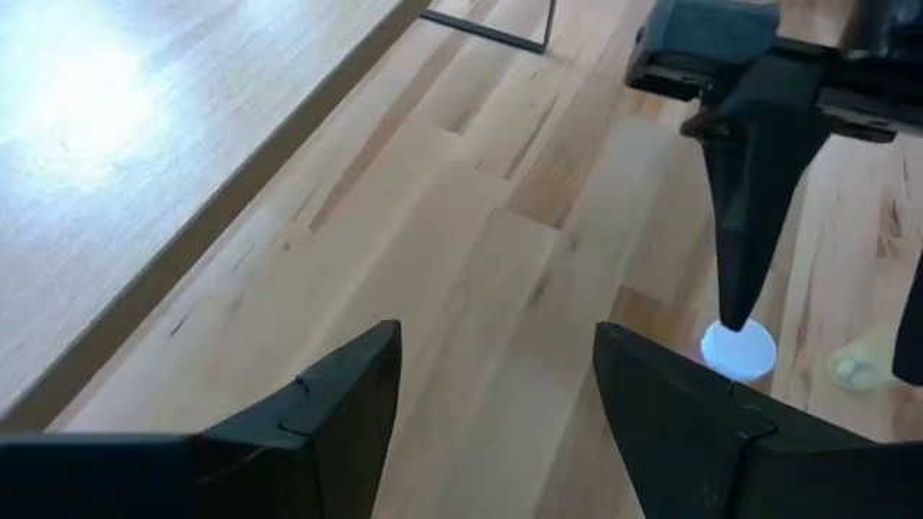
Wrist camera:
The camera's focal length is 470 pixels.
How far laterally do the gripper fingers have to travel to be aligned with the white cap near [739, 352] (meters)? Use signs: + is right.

+0.099

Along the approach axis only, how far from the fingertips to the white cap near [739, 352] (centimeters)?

6.6

